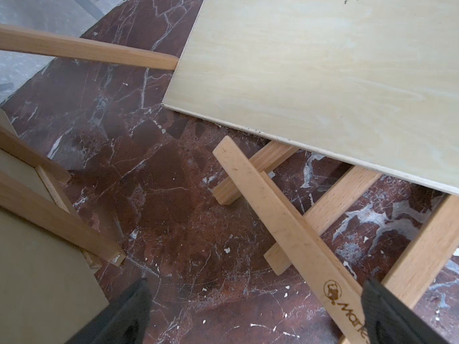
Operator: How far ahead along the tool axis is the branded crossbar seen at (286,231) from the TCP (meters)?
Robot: 0.059 m
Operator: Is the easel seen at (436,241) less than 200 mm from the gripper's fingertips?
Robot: yes
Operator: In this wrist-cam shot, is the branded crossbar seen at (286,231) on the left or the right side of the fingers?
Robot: right
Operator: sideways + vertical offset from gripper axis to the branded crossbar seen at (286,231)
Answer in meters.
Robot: right 0.021 m, down 0.024 m
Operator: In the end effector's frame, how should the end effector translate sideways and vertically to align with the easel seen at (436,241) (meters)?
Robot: right 0.118 m, down 0.021 m
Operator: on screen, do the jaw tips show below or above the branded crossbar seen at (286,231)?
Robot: below
